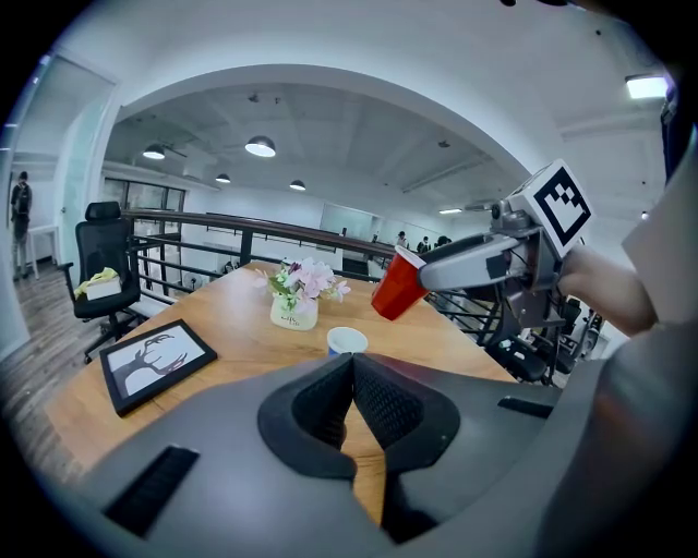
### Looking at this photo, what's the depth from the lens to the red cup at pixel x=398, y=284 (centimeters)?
I'd estimate 17.5 centimeters.

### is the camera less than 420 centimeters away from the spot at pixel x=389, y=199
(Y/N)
N

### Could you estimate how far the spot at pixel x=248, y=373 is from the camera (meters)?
0.242 meters or so.

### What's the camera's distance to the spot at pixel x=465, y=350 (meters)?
Maybe 0.462 meters.

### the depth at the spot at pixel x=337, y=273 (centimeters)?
Maybe 111.5 centimeters.

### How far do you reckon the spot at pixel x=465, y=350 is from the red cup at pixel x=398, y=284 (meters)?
It comes to 0.502 meters.

